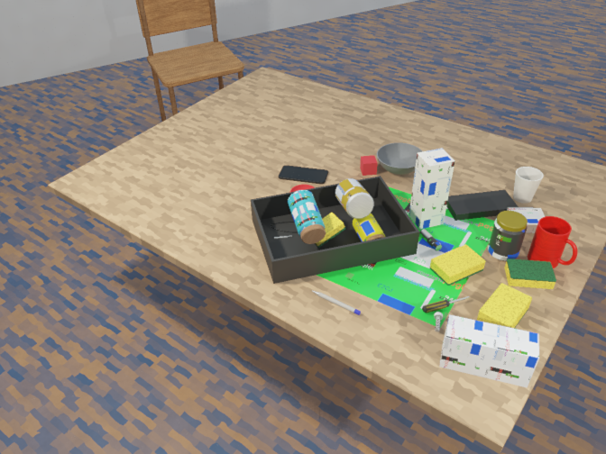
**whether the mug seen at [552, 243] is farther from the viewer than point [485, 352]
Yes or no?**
Yes.

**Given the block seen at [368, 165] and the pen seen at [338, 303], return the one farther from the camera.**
The block.

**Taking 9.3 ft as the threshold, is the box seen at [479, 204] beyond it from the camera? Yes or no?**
No.

